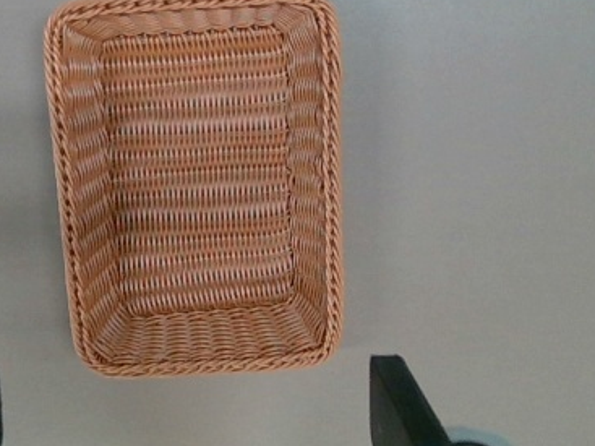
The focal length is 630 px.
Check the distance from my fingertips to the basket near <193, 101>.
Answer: Estimated at 43.2 centimetres.
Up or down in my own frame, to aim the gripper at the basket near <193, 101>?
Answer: It's up in the gripper's frame.
